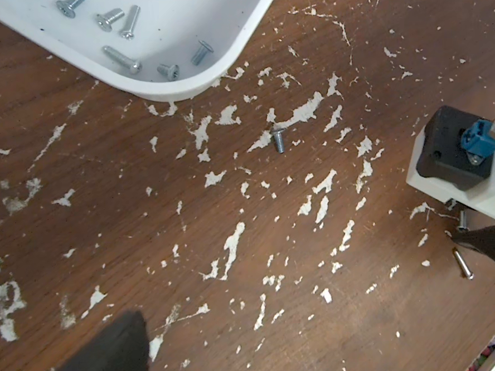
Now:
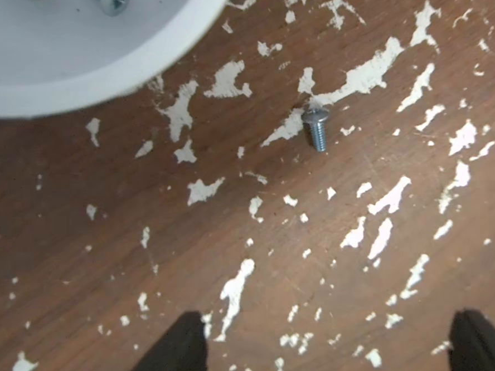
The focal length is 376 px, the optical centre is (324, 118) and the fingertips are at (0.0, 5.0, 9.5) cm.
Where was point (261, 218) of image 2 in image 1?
[248, 195]
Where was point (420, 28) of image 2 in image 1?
[331, 86]
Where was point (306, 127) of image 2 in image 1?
[273, 140]
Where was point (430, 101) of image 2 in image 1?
[342, 125]
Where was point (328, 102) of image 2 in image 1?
[284, 126]
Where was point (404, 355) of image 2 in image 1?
[347, 294]
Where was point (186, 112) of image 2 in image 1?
[205, 133]
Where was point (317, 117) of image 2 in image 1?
[279, 132]
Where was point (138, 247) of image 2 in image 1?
[174, 214]
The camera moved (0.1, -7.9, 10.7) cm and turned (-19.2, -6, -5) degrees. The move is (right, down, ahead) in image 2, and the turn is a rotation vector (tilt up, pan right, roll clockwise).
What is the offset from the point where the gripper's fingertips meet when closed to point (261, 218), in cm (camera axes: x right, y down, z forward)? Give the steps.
Match in image 1: (248, 195)
Lens distortion: small
With the camera's turn undone = (248, 195) rotated by (19.2, 6, 5) degrees = (288, 62)
Shift in y = 62 − 218 = -156 px
Pixels from centre = 62 − 118 = -56 px
Depth = (focal length × move down − pixels from centre × move ahead) / shift = (376 × (-7.9) − (-56) × 10.7) / (-156) = (-2970.4 − (-599.2)) / (-156) = -2371.2 / (-156) = 15.2 cm
Right of the camera ≈ -2.5 cm
Down from the camera ≈ 3.8 cm
Offset = (right, down, depth) − fingertips = (-2.5, 3.8, 15.2) − (0.0, 5.0, 9.5) = (-2.5, -1.2, 5.7) cm
Between the fingers? no
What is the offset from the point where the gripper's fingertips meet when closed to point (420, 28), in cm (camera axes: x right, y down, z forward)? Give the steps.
Match in image 1: (331, 86)
Lens distortion: small
With the camera's turn undone = (331, 86) rotated by (19.2, 6, 5) degrees = (382, -48)
Shift in y = -48 − 28 = -76 px
Pixels from centre = -48 − 118 = -166 px
Depth = (focal length × move down − pixels from centre × move ahead) / shift = (376 × (-7.9) − (-166) × 10.7) / (-76) = (-2970.4 − (-1776.2)) / (-76) = -1194.2 / (-76) = 15.7 cm
Right of the camera ≈ 4.0 cm
Down from the camera ≈ -3.5 cm
Offset = (right, down, depth) − fingertips = (4.0, -3.5, 15.7) − (0.0, 5.0, 9.5) = (4.0, -8.5, 6.2) cm
Between the fingers? no
